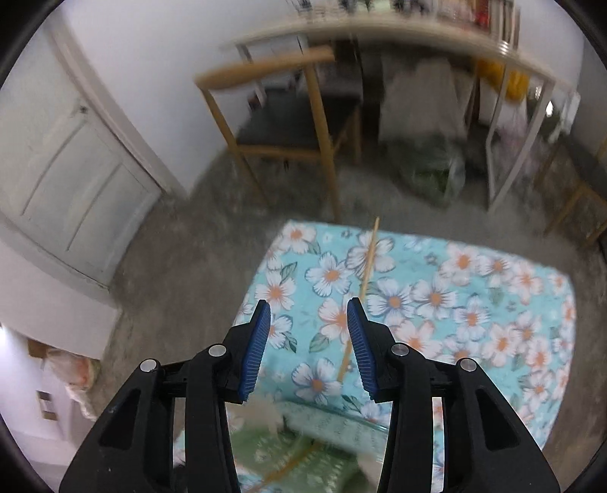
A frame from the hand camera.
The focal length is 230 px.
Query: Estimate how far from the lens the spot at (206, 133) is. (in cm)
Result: 123.1 cm
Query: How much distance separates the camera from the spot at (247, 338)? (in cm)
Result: 8.5 cm
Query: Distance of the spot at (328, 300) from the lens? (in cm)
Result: 31.3 cm
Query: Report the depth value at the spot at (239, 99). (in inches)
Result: 52.6 in
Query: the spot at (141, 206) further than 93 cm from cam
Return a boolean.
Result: true
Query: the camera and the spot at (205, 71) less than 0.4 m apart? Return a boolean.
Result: false
